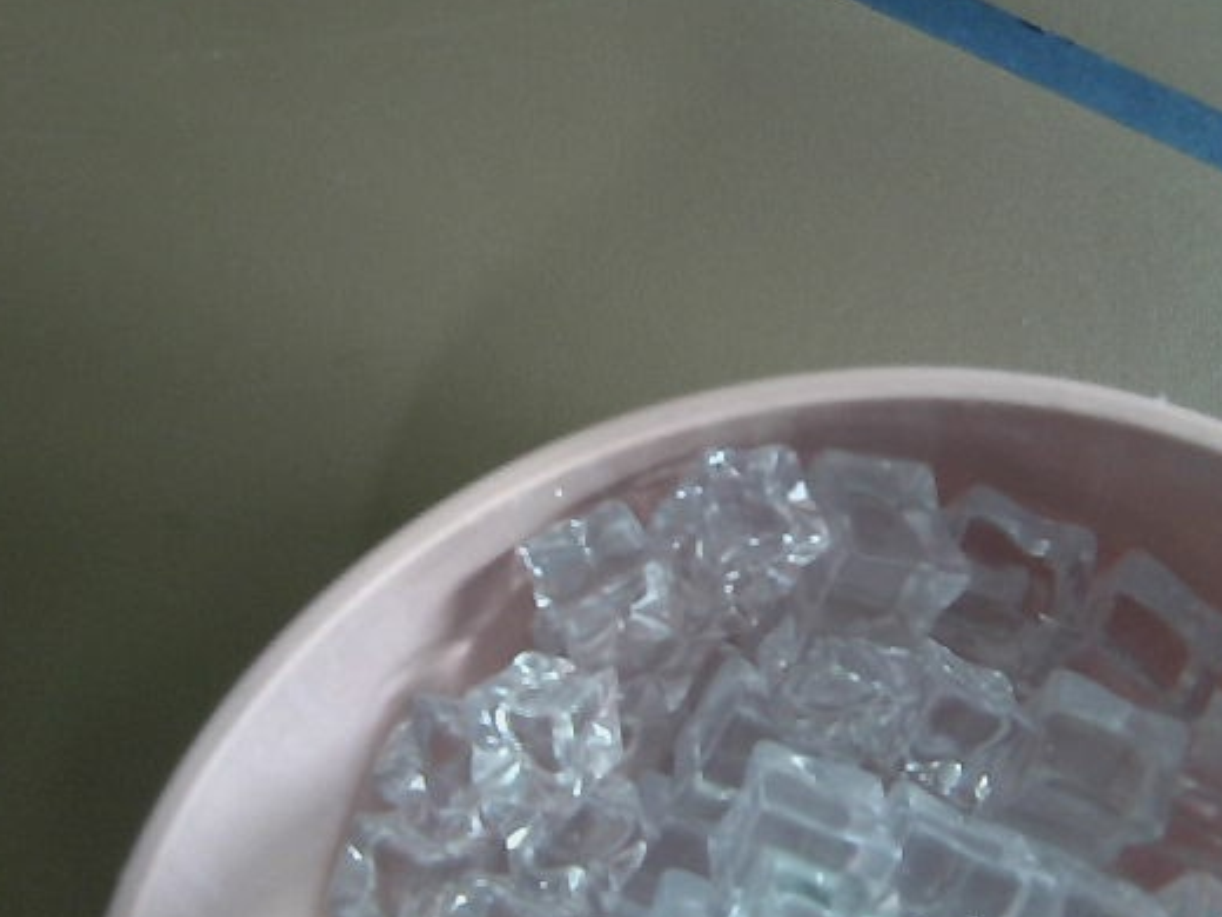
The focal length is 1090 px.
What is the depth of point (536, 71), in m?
0.215
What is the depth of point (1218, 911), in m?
0.171
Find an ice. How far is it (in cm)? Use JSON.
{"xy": [1157, 645], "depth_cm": 17.7}
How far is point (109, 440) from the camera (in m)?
0.221
